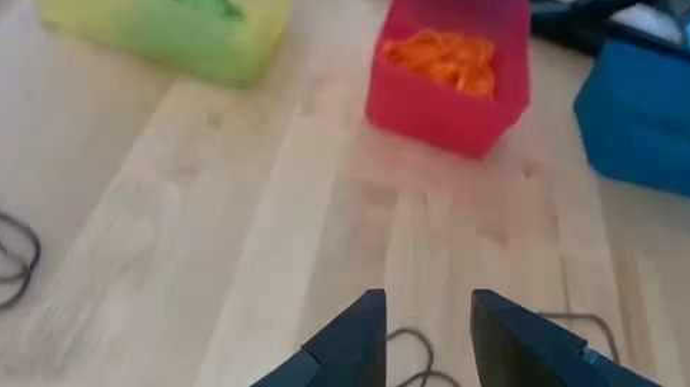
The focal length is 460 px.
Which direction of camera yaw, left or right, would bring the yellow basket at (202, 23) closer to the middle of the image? left
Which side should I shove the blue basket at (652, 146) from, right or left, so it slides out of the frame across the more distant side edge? right
